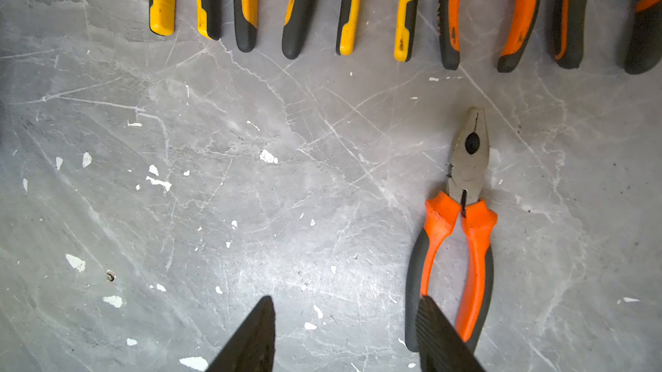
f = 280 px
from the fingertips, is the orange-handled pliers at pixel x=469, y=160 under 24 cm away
yes

